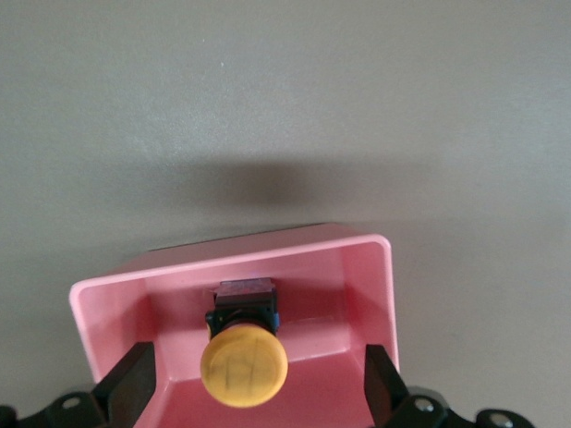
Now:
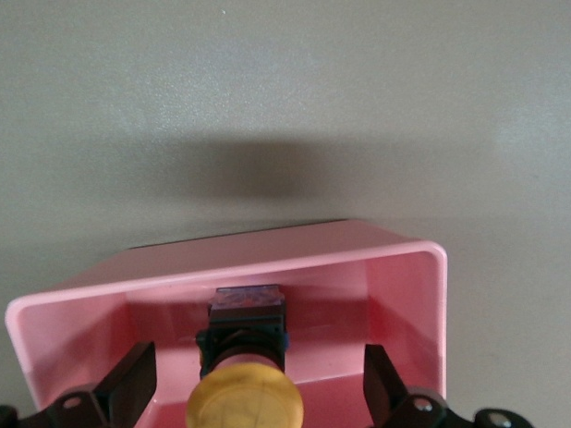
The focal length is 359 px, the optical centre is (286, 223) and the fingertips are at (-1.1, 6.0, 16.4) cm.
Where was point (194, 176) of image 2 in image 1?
[201, 191]
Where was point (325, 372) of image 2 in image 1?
[313, 351]
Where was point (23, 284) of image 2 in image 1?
[65, 281]
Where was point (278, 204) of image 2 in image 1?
[269, 212]
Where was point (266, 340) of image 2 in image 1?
[260, 316]
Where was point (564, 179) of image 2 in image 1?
[501, 186]
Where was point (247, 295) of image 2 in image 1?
[245, 286]
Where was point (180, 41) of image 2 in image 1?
[188, 86]
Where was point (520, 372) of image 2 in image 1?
[478, 350]
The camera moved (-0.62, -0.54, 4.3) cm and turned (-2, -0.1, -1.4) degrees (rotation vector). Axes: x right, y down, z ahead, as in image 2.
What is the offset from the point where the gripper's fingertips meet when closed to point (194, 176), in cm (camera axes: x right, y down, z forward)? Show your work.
Match in image 1: (201, 191)
Lens distortion: small
Without the rotation = (201, 191) rotated by (2, 0.1, 1.4) degrees = (202, 176)
Shift in x = 202 - 194 = 8 px, too small to triangulate
Estimated depth: about 17.3 cm
Right of the camera = (x - centre x) * depth / focal length = (194 - 286) * 17.3 / 359 = -4.4 cm
Down from the camera = (y - centre y) * depth / focal length = (176 - 223) * 17.3 / 359 = -2.3 cm
From the fingertips = (right, down, depth) - fingertips = (-4.4, -2.3, 17.3) - (-1.1, 6.0, 16.4) = (-3.3, -8.3, 0.9) cm
If I closed now, would that point be between the fingertips? no
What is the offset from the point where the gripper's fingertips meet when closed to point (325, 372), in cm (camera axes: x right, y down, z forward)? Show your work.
Match in image 1: (313, 351)
Lens distortion: small
Without the rotation = (313, 351) rotated by (2, 0.1, 1.4) degrees = (310, 338)
Shift in y = 338 - 372 = -34 px
Pixels from centre = 338 - 223 = 115 px
Depth = (focal length * move down - pixels from centre * move ahead) / shift = (359 * (-0.54) - 115 * 4.3) / (-34) = (-193.86 - 494.5) / (-34) = -688.36 / (-34) = 20.2 cm
Right of the camera = (x - centre x) * depth / focal length = (325 - 286) * 20.2 / 359 = 2.2 cm
Down from the camera = (y - centre y) * depth / focal length = (372 - 223) * 20.2 / 359 = 8.4 cm
From the fingertips = (right, down, depth) - fingertips = (2.2, 8.4, 20.2) - (-1.1, 6.0, 16.4) = (3.3, 2.4, 3.8) cm
If I closed now, would that point be between the fingertips? no
